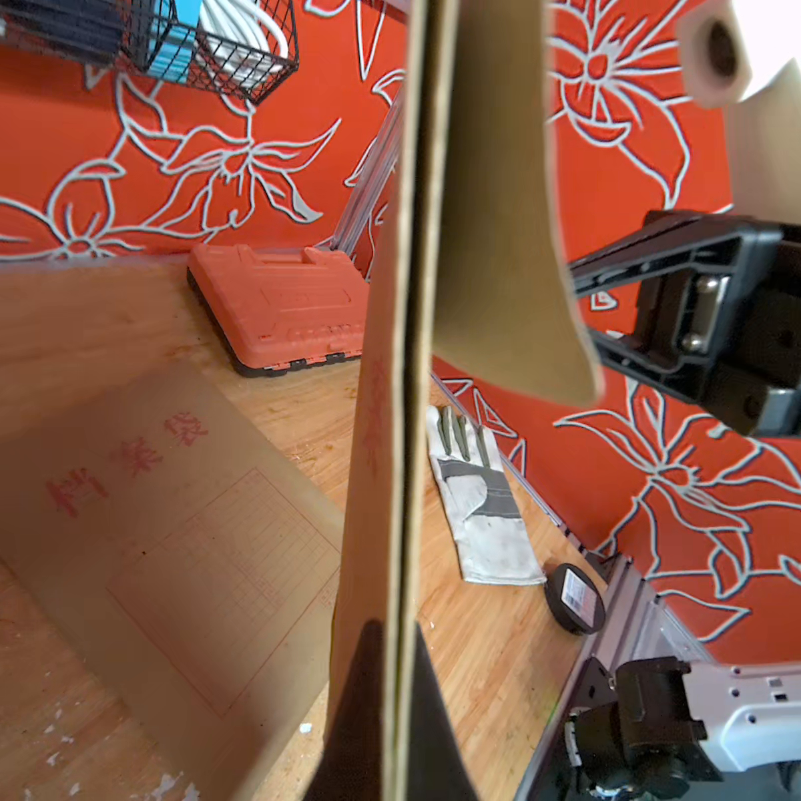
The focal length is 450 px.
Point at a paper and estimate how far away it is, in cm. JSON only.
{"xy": [171, 541], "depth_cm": 40.2}
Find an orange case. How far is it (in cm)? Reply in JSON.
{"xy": [283, 302], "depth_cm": 60.5}
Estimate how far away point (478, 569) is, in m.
0.55
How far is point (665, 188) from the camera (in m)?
0.57
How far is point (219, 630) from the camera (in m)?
0.38
